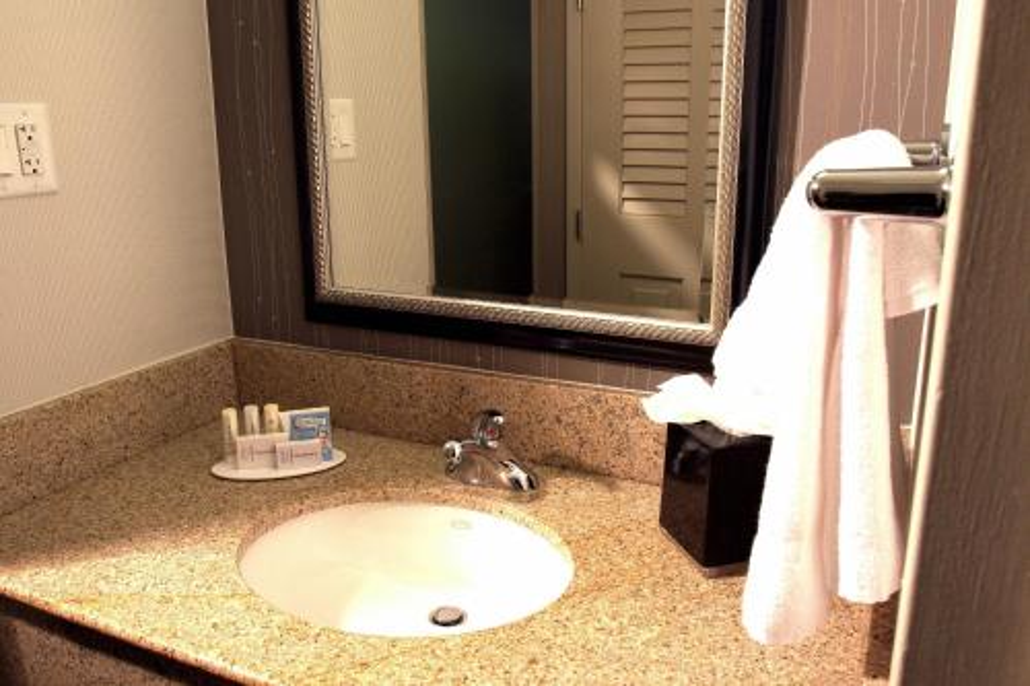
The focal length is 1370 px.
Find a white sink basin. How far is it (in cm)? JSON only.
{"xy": [404, 569], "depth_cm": 167.4}
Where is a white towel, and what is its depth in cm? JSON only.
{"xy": [818, 396], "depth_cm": 101.4}
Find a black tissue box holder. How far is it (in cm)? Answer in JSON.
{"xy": [713, 493], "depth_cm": 142.0}
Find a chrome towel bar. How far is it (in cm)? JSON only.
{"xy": [888, 186], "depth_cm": 83.8}
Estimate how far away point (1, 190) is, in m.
1.552
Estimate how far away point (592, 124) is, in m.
1.588
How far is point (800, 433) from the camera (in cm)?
101.7
